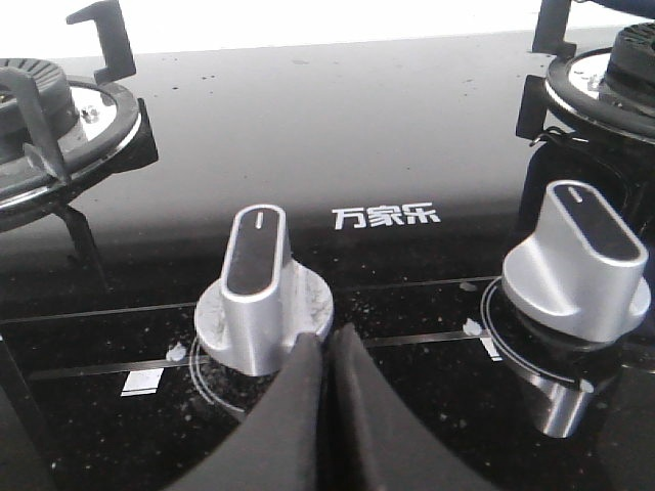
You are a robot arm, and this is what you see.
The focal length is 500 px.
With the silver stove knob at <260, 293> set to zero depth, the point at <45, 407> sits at 2.7 centimeters.
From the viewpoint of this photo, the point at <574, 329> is 15.4 centimeters away.
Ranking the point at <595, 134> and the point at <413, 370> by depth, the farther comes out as the point at <595, 134>.
